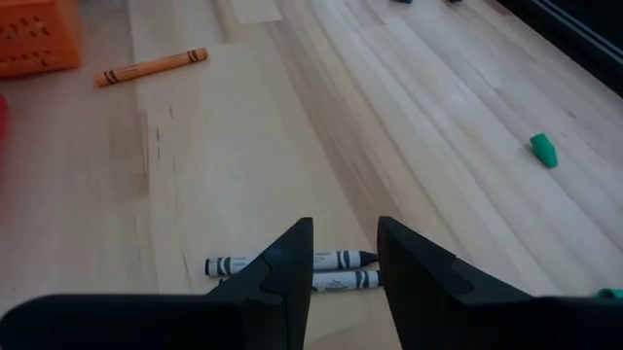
from the fingertips, is the orange crayon at pixel <122, 74> under 0.1 meters away

no

From fingertips to the silvery grey crayon at pixel <343, 259>, what's the distance? Give it in metres. Number only.

0.061

